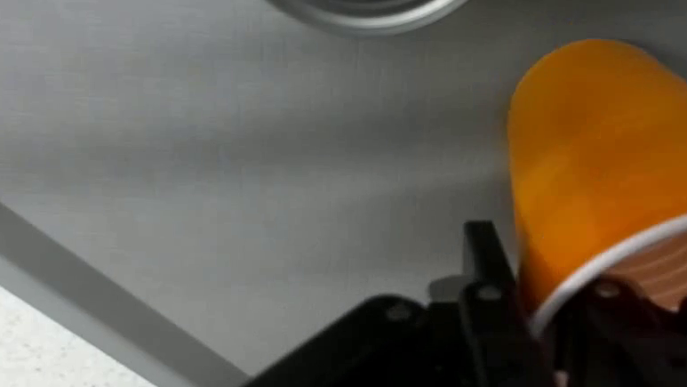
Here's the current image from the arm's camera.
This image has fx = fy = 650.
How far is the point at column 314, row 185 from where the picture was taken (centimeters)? 25.0
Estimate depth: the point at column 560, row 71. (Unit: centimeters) 20.3
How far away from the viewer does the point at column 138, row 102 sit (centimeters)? 23.7
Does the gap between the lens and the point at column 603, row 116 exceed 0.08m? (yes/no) Yes.
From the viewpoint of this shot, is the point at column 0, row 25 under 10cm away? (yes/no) No.
